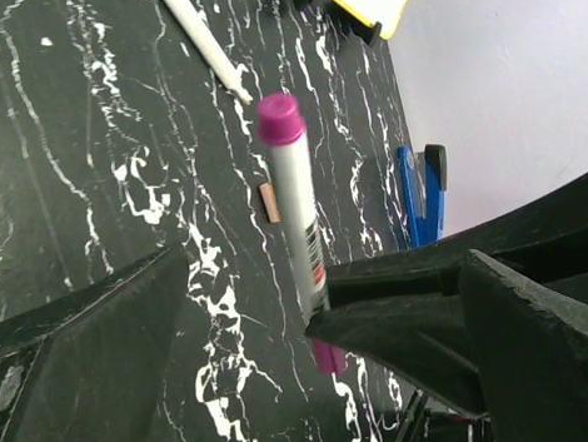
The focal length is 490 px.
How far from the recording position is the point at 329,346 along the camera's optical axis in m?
0.177

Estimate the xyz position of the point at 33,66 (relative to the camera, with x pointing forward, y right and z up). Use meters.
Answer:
(0.238, -0.125, 0.074)

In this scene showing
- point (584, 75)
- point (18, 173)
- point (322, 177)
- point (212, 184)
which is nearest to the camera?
point (18, 173)

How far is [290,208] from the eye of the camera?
12.7cm

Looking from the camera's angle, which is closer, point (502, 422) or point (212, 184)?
point (502, 422)

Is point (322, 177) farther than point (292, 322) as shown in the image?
Yes

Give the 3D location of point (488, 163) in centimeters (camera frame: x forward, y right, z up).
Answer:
(72.8, 29.7, 8.8)

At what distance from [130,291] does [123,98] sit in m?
0.200

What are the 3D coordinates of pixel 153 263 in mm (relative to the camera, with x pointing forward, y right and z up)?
(131, -37, -11)

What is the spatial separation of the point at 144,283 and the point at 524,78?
2.288 ft

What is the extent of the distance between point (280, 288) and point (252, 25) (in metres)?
0.218

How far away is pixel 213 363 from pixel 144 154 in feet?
0.444

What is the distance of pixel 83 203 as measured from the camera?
0.827 feet

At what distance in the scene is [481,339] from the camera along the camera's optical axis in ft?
0.415

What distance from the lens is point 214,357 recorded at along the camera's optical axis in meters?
0.317

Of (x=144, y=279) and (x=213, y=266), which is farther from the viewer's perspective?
(x=213, y=266)

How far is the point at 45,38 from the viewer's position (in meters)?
0.246

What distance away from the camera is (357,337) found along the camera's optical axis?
16.9 cm

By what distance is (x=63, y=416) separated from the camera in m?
0.086

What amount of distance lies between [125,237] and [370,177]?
0.365 m

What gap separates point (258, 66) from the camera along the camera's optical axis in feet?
1.332

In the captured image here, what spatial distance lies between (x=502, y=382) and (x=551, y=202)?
0.080 metres

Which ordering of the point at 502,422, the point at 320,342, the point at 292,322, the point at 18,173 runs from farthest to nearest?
the point at 292,322, the point at 18,173, the point at 320,342, the point at 502,422
